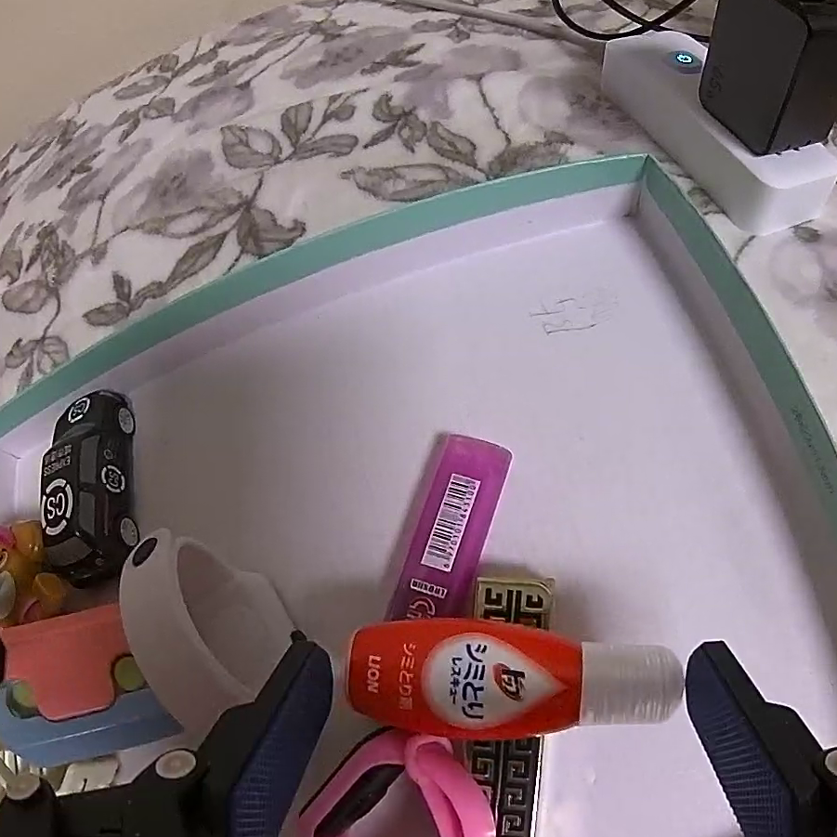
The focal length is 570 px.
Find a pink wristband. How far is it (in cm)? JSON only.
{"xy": [458, 806], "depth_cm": 11.5}
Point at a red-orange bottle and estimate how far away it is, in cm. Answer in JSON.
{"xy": [442, 676], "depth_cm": 11.9}
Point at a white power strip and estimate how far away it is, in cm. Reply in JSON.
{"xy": [648, 72], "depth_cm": 18.7}
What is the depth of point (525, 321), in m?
0.182
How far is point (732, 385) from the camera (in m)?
0.171
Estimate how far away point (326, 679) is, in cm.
11.3
